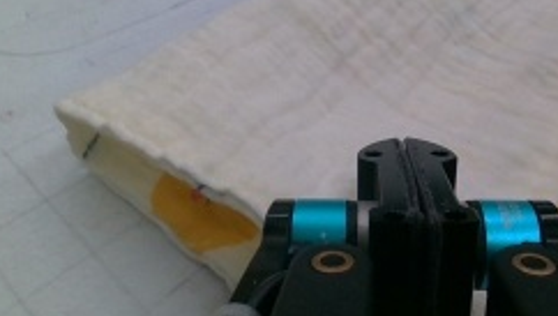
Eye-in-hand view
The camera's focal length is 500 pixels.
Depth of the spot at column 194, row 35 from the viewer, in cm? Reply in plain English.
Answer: Seen from the camera, the spot at column 194, row 35 lies at a depth of 18.1 centimetres.
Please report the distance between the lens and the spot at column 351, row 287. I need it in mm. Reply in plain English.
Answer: Along the camera's viewing axis, the spot at column 351, row 287 is 65 millimetres out.
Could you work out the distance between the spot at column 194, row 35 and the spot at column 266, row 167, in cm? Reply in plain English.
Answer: From the spot at column 194, row 35 to the spot at column 266, row 167 it is 6.2 centimetres.
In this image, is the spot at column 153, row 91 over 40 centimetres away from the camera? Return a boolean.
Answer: false
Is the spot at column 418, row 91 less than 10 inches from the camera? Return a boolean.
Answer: true
